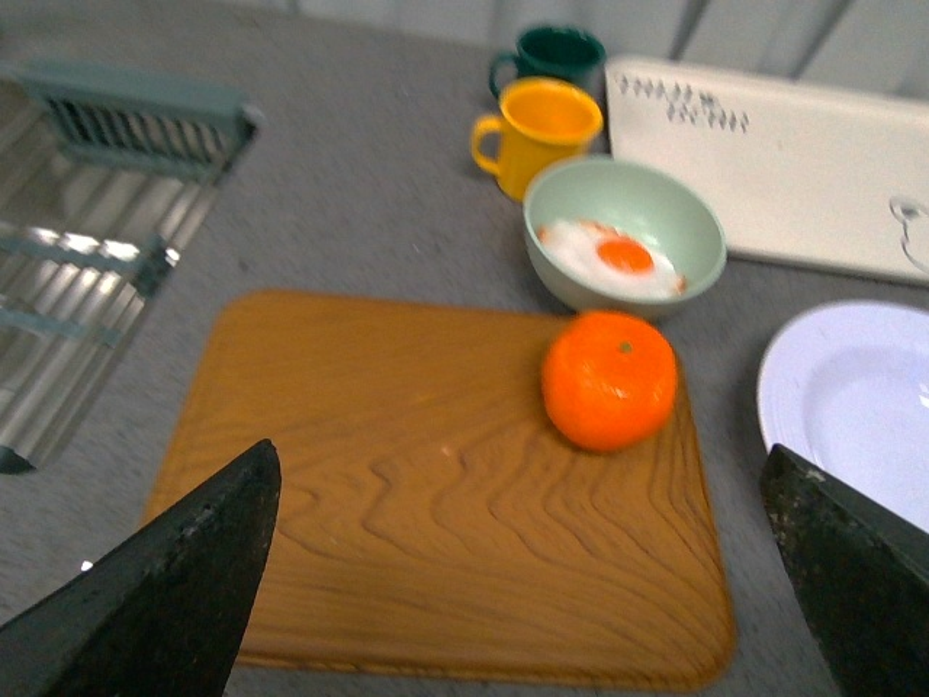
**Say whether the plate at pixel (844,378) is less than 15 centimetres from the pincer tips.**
No.

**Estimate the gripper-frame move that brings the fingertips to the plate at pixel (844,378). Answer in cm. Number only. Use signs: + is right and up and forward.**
23.9, -13.3, 23.9

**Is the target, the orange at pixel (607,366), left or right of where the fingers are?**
right

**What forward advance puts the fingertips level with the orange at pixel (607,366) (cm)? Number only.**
17.5

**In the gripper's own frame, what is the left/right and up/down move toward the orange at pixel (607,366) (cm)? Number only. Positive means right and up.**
6.4, -8.5

